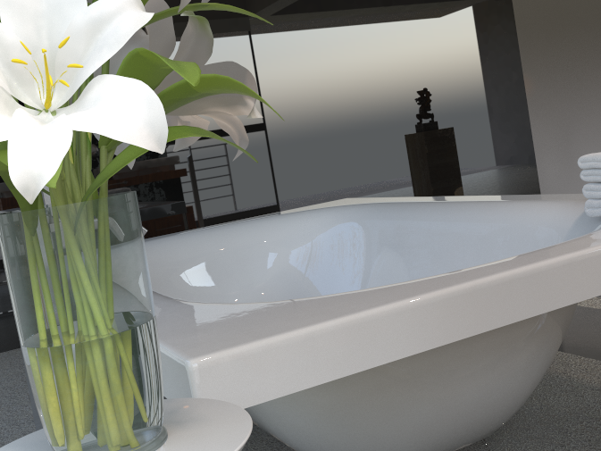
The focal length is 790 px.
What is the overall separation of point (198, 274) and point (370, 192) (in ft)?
6.84

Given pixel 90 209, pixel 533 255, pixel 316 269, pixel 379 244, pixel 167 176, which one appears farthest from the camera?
pixel 167 176

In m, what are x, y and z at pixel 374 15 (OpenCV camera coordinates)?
(0.45, -1.28, 4.75)

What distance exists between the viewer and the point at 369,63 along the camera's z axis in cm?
474

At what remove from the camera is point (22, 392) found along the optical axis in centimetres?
308

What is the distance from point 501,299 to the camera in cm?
127

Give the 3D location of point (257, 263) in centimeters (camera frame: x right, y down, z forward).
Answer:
(-16, 14, 296)

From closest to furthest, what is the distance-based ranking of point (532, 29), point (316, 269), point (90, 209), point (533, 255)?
point (90, 209) < point (533, 255) < point (316, 269) < point (532, 29)

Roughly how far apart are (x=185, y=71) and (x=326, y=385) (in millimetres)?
938

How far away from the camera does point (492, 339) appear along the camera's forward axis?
5.01 ft

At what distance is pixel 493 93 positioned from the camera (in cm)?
515

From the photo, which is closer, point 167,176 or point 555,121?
point 167,176

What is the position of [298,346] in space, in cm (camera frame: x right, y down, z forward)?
(0, 17, 112)

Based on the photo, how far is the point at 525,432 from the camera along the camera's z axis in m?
1.90

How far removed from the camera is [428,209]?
2.55 m

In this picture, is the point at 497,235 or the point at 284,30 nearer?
the point at 497,235

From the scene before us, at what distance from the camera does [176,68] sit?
693mm

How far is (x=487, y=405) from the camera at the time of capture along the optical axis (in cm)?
161

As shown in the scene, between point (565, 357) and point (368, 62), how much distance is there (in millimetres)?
2750

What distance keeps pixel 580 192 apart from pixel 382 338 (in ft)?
15.4

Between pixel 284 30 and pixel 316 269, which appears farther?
pixel 284 30

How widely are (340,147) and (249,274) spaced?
1.89 metres

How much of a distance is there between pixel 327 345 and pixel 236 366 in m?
0.14
